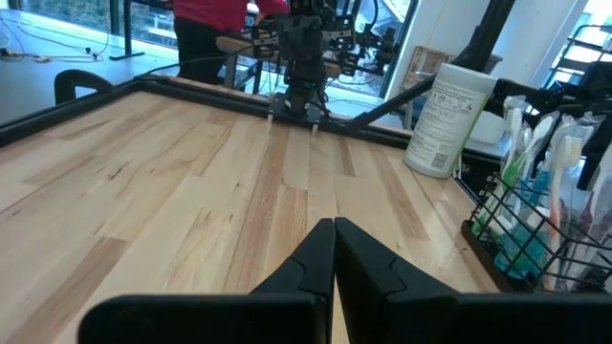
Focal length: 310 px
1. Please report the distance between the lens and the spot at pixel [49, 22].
433.2 cm
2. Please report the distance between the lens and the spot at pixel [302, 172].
52.9 cm
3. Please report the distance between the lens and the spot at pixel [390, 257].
7.5 cm
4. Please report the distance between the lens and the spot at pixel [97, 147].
44.7 cm
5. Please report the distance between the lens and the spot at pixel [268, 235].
36.3 cm
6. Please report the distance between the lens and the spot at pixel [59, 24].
429.6 cm
